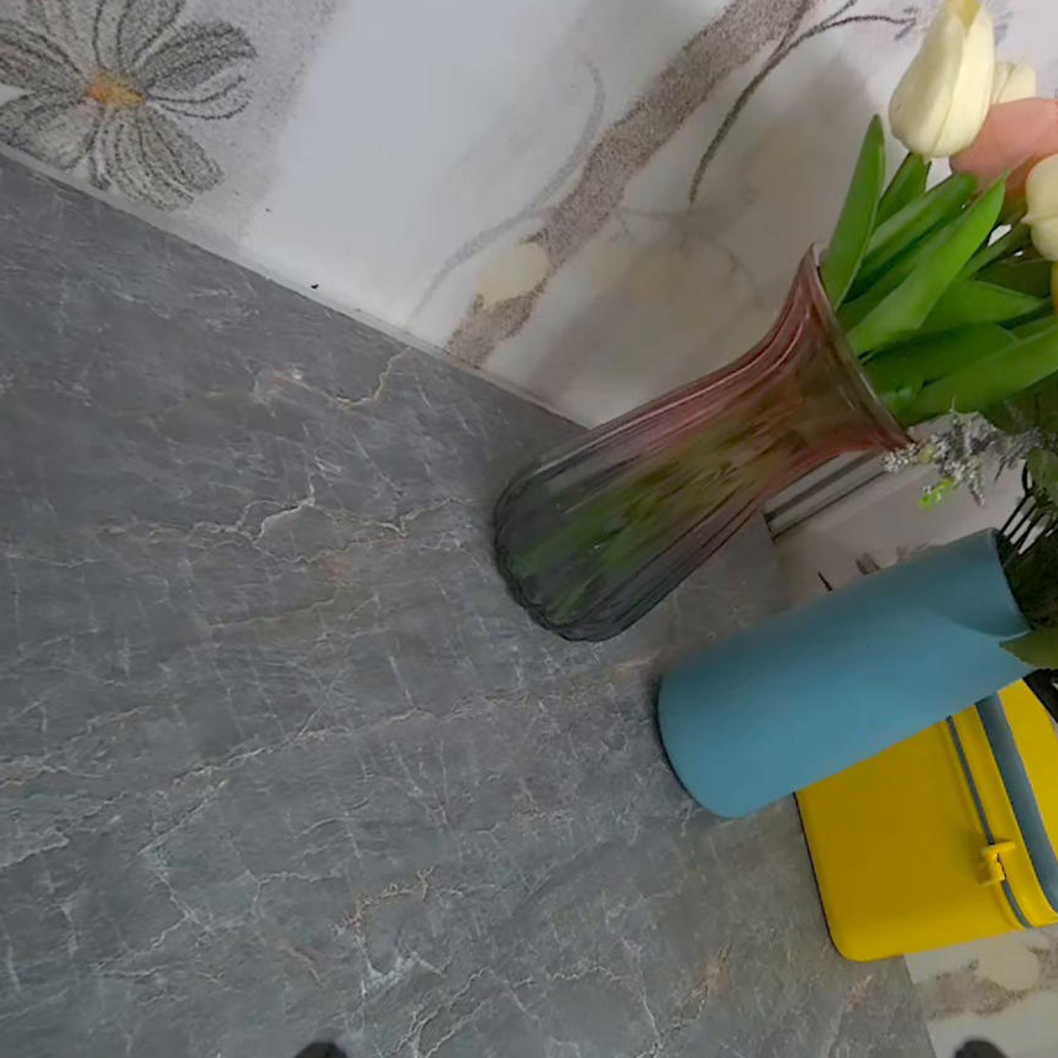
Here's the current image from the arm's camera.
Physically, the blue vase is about 203 millimeters in length.
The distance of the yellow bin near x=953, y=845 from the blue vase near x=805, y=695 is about 155 millimeters.
